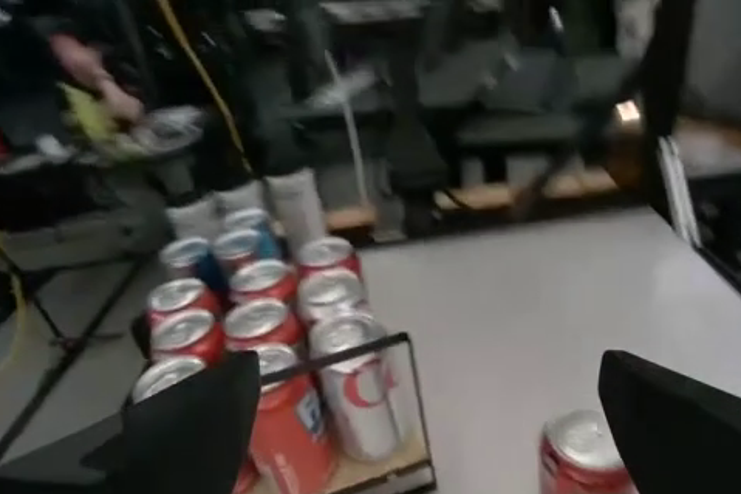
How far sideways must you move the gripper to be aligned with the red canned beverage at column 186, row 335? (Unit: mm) left 166
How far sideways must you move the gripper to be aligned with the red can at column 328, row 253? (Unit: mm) left 60
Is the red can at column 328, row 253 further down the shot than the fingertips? no
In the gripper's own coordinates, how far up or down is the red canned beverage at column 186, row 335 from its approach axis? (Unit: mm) down 120
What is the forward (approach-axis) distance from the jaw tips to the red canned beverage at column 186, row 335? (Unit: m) 0.267
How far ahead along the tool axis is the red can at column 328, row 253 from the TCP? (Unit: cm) 36.5
